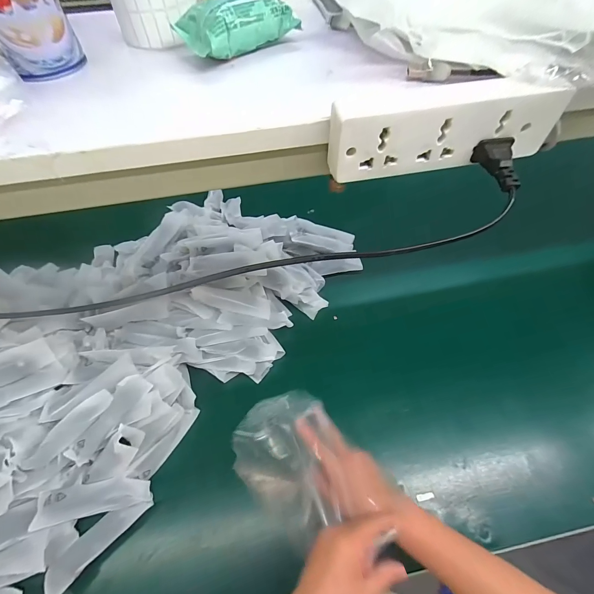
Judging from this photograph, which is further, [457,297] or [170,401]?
[457,297]

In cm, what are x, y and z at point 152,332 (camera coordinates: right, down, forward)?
(-27.7, 6.8, 58.9)

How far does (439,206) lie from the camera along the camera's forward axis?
0.524 m

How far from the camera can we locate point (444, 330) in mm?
1544

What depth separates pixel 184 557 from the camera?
47.9 centimetres

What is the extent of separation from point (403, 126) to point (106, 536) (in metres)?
0.654

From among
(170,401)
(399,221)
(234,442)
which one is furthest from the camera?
(399,221)

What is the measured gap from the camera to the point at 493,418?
4.504 ft

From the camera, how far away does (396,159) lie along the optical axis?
0.229 m

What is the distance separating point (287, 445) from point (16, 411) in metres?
0.434

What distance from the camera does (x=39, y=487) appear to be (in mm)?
467

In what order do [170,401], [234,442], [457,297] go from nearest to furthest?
[234,442], [170,401], [457,297]

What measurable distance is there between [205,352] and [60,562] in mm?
358

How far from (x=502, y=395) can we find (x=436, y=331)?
389 millimetres

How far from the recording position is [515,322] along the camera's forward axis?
4.072ft

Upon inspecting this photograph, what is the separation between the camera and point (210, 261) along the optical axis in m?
0.605

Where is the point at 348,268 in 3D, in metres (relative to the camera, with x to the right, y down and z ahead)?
(0.124, -0.069, 0.740)

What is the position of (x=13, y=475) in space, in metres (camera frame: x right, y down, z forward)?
(-0.407, 0.255, 0.439)

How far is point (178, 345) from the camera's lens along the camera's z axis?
0.562 m

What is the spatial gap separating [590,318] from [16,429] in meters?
1.509

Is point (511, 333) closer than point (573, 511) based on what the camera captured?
No

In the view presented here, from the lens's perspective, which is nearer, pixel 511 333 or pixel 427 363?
pixel 511 333

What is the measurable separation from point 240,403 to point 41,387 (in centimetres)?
37.0
